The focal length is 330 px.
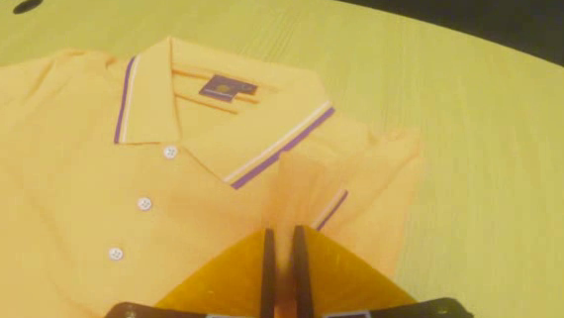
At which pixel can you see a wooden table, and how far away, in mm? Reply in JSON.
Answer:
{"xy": [485, 127], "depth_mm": 235}

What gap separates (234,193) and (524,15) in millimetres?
415

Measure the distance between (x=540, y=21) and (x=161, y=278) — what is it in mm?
500

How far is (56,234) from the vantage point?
162mm

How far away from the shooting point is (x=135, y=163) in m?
0.195

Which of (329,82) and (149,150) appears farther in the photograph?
(329,82)

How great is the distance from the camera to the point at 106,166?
7.56 inches

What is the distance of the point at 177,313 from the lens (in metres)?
0.081

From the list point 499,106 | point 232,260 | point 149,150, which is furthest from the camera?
point 499,106

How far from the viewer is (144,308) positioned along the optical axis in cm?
8.0

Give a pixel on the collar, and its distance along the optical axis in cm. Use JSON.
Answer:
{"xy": [218, 110], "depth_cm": 22.2}

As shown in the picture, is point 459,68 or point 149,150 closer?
point 149,150

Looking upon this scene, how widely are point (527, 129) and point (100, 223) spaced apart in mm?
356

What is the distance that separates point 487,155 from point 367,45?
0.546 feet

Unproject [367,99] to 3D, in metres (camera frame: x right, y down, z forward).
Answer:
(0.070, -0.053, 0.246)

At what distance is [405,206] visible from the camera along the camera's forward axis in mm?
188

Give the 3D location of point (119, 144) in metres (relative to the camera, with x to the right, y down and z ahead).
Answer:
(-0.113, -0.007, 0.201)

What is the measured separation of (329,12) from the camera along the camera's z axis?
318 mm

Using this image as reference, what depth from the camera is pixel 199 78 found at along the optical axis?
23.7 centimetres
